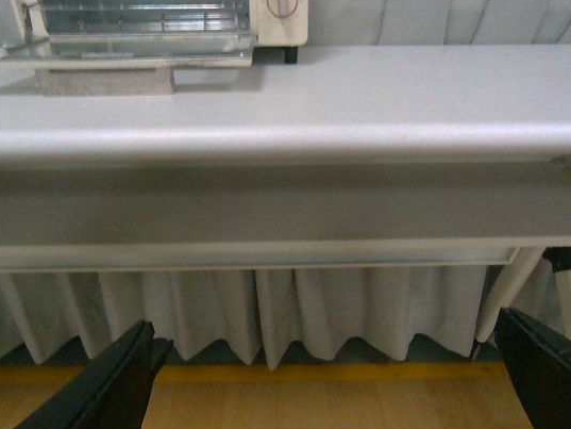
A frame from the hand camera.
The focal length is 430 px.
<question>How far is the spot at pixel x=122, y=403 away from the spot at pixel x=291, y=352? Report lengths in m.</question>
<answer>0.925 metres</answer>
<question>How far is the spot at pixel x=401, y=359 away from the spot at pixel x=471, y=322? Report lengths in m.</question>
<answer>0.167 metres</answer>
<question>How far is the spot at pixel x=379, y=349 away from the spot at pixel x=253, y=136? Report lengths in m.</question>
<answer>0.704 metres</answer>
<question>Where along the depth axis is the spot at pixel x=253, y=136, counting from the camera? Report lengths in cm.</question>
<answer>38.2 centimetres</answer>
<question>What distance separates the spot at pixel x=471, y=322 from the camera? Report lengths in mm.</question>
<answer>888 millimetres</answer>
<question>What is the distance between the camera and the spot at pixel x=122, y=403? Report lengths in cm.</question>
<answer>7.9 centimetres</answer>
